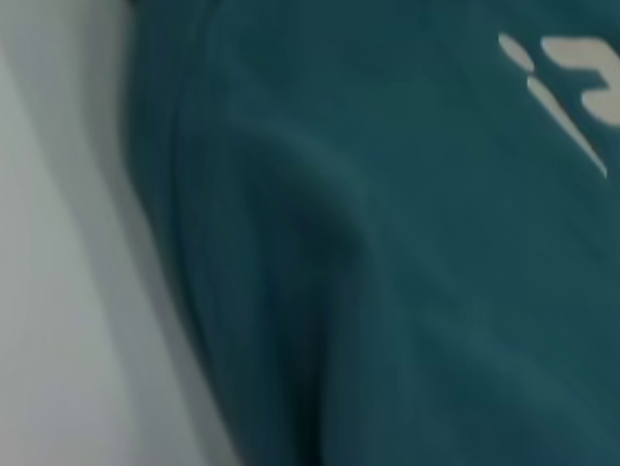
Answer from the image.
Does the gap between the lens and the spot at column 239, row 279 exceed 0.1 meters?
yes
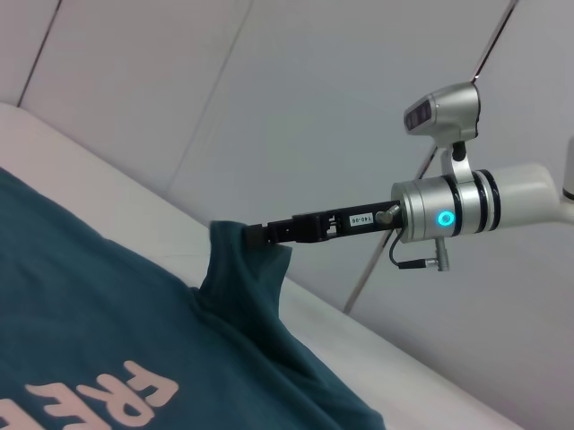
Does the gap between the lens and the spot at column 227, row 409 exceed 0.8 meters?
no
